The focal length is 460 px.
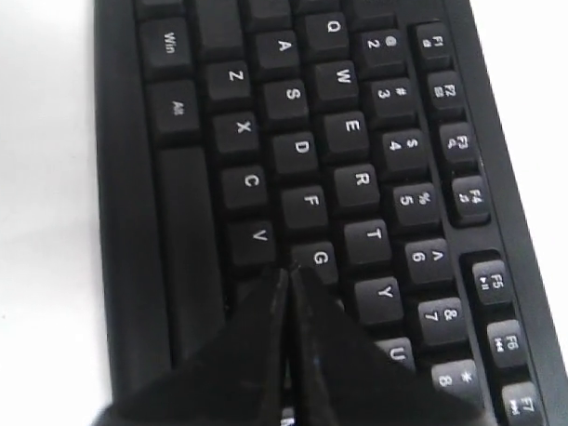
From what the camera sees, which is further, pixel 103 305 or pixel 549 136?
pixel 549 136

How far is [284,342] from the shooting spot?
0.324 ft

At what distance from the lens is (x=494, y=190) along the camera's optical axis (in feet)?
0.524

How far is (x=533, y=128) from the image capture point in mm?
185

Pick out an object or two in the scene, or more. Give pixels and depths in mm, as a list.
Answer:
- wide black wired keyboard [302, 149]: 156 mm
- white table [41, 225]: 166 mm

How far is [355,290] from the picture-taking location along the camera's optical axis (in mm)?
149

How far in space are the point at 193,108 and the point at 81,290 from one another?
2.97 inches

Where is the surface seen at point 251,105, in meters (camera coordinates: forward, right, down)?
(0.159, -0.011, -0.038)

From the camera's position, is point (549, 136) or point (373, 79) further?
point (549, 136)

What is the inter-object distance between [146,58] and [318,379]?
0.132 meters

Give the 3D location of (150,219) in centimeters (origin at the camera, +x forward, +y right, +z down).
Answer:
(15.3, -4.5, 0.2)

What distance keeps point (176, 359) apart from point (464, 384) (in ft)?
0.297

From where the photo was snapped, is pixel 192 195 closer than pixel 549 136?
Yes

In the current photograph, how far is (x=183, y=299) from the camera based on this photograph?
14.7cm

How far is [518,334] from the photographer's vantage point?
0.490 ft

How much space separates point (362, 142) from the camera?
0.157 m

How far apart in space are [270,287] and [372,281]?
5.7cm

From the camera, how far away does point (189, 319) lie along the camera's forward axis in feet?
0.479
